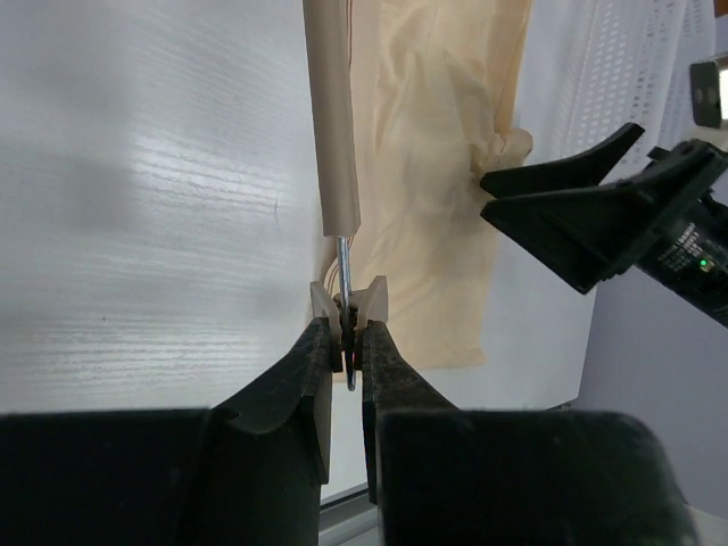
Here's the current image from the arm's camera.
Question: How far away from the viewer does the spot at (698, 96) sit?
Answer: 28.7 centimeters

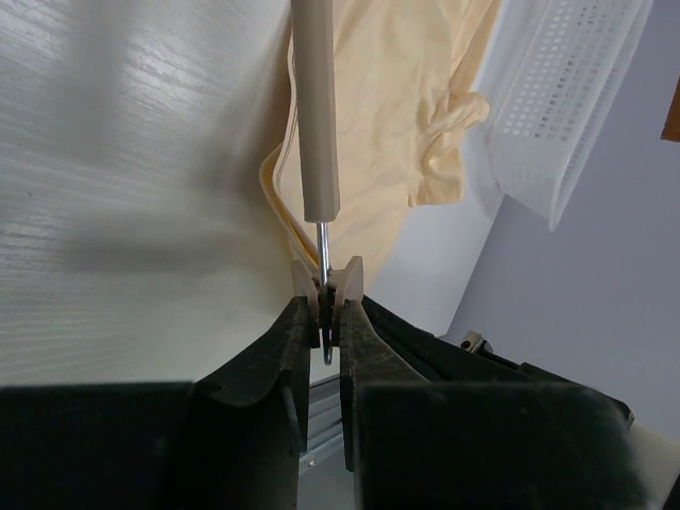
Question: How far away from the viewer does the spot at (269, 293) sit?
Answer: 26.3 centimeters

